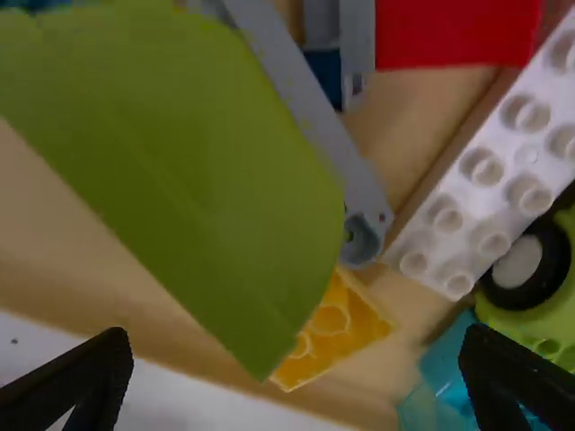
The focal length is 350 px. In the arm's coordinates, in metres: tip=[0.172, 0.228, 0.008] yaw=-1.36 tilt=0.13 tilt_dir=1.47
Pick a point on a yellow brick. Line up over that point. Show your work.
Yellow brick: at (332, 334)
Spot straight below the gripper: (308, 271)
Error right in the picture ≈ 0.010 m
Error up in the picture ≈ -0.012 m
Picture right, in the arm's axes = (cos(yaw), sin(yaw)) = (cos(-1.36), sin(-1.36)) = (0.209, -0.978)
Picture up, in the arm's axes = (-sin(yaw), cos(yaw)) = (0.978, 0.209)
Move = error right * picture right + error up * picture up = 0.010 * (0.209, -0.978) + (-0.012) * (0.978, 0.209) = (-0.010, -0.012) m
New position = tip + move = (0.172, 0.228) + (-0.010, -0.012) = (0.162, 0.216) m
Length of the move = sqrt((-0.010)^2 + (-0.012)^2) = 0.016 m
Lined up to begin with (within 0.02 m)? 0.016 < 0.02, so yes
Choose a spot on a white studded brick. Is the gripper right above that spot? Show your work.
White studded brick: at (485, 169)
Spot straight below the gripper: (308, 271)
Error right in the picture ≈ 0.049 m
Error up in the picture ≈ 0.044 m
Picture right, in the arm's axes = (cos(yaw), sin(yaw)) = (cos(-1.36), sin(-1.36)) = (0.209, -0.978)
Picture up, in the arm's axes = (-sin(yaw), cos(yaw)) = (0.978, 0.209)
Move = error right * picture right + error up * picture up = 0.049 * (0.209, -0.978) + 0.044 * (0.978, 0.209) = (0.053, -0.039) m
New position = tip + move = (0.172, 0.228) + (0.053, -0.039) = (0.225, 0.189) m
Length of the move = sqrt(0.053^2 + (-0.039)^2) = 0.066 m
Lined up (within 0.02 m)? 0.066 >= 0.02, so no
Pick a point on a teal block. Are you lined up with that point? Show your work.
Teal block: at (440, 375)
Spot straight below the gripper: (308, 271)
Error right in the picture ≈ 0.050 m
Error up in the picture ≈ -0.035 m
Picture right, in the arm's axes = (cos(yaw), sin(yaw)) = (cos(-1.36), sin(-1.36)) = (0.209, -0.978)
Picture up, in the arm's axes = (-sin(yaw), cos(yaw)) = (0.978, 0.209)
Move = error right * picture right + error up * picture up = 0.050 * (0.209, -0.978) + (-0.035) * (0.978, 0.209) = (-0.024, -0.056) m
New position = tip + move = (0.172, 0.228) + (-0.024, -0.056) = (0.148, 0.172) m
Length of the move = sqrt((-0.024)^2 + (-0.056)^2) = 0.061 m
Lined up (within 0.02 m)? 0.061 >= 0.02, so no
